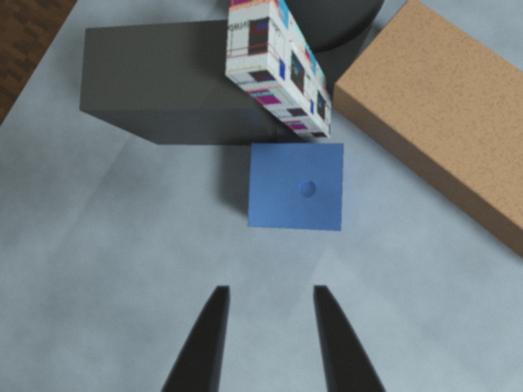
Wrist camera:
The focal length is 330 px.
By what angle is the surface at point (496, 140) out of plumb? 90 deg.
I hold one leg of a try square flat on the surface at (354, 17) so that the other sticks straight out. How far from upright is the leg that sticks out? 87 deg.
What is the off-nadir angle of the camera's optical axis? 11 deg.
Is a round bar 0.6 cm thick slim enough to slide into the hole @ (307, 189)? Yes.
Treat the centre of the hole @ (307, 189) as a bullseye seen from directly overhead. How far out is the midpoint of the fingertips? 4.4 cm.
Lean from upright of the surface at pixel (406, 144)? 1 deg.
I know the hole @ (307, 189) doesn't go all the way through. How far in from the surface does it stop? 0.5 cm.
